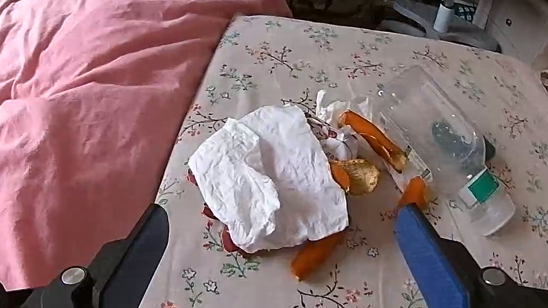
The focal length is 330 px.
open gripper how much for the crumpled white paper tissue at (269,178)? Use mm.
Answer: 88 millimeters
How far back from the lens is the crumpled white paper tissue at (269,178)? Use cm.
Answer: 20.9 centimeters
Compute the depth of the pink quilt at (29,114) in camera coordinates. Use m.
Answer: 0.239 meters
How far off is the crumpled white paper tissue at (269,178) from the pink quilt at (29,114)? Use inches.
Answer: 8.9 inches
